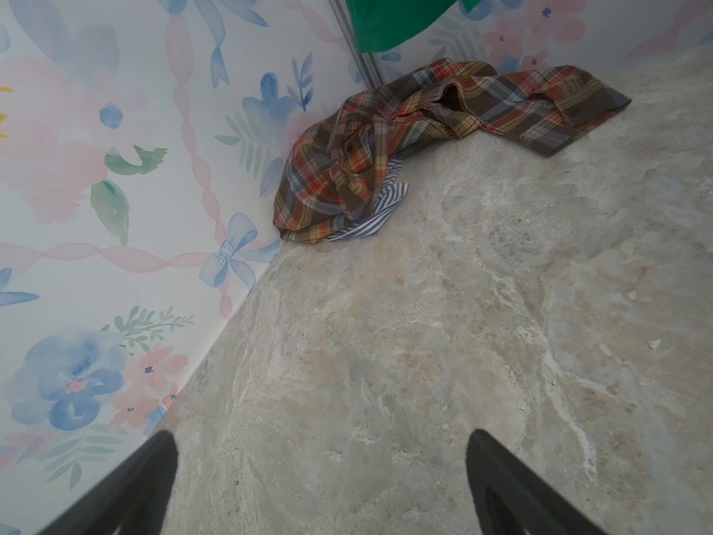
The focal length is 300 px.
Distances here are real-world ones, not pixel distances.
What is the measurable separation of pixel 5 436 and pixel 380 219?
617 millimetres

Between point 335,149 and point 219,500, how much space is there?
0.50 meters

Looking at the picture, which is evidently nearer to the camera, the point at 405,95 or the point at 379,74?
the point at 405,95

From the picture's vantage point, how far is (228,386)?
0.45 m

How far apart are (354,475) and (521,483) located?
0.27 meters

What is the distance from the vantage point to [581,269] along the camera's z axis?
31.9cm

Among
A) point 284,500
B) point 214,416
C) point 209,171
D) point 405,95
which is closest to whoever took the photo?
point 284,500

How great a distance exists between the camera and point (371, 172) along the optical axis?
0.50m

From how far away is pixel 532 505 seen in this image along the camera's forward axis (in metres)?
0.07

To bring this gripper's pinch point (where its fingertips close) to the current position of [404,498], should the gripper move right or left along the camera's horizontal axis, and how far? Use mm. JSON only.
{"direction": "right", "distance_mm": 53}

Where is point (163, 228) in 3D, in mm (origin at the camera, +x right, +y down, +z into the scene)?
(-324, -61, 468)

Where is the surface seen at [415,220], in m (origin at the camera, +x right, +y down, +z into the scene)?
(0.085, -0.066, 0.464)

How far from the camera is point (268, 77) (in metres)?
0.56

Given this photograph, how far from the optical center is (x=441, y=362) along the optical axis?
1.072 feet

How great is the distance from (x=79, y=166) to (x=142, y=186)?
0.255 feet

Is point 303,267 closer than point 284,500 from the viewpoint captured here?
No

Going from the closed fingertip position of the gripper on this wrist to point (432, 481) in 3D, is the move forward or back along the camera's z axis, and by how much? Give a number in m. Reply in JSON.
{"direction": "forward", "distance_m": 0.177}

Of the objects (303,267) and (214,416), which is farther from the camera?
(303,267)

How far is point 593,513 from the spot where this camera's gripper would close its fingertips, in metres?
0.24

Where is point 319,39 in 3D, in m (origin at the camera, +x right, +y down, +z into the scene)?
(-0.080, -0.441, 0.622)

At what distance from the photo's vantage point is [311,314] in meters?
0.46

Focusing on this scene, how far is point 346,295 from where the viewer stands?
444 millimetres

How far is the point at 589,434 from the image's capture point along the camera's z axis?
0.25 m

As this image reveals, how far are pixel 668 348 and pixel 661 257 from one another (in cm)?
8.1

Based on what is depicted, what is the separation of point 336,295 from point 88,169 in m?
0.40

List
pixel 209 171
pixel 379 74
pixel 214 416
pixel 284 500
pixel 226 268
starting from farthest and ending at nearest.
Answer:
1. pixel 379 74
2. pixel 226 268
3. pixel 209 171
4. pixel 214 416
5. pixel 284 500

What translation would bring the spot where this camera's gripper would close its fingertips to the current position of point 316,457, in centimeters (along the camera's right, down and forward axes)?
(-3.4, 14.5, 23.4)
